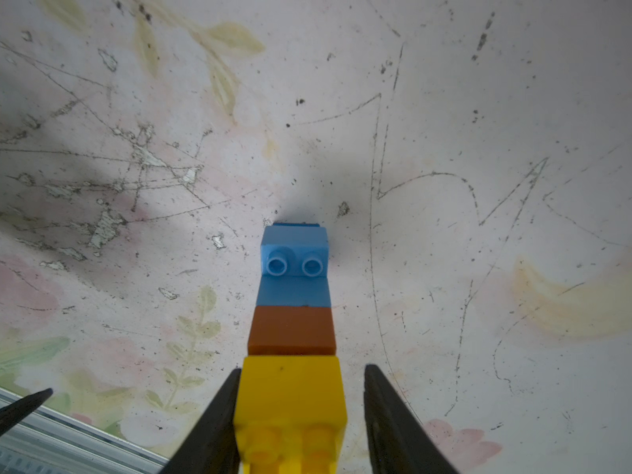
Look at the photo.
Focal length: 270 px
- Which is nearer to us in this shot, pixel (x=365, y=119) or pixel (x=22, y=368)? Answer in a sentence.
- Pixel (x=365, y=119) is in front.
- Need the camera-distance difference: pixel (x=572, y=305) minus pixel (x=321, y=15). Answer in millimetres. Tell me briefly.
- Something like 85 millimeters.
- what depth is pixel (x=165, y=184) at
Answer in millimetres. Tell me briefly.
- 164 millimeters from the camera.
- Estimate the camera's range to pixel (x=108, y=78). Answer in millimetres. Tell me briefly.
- About 138 millimeters.
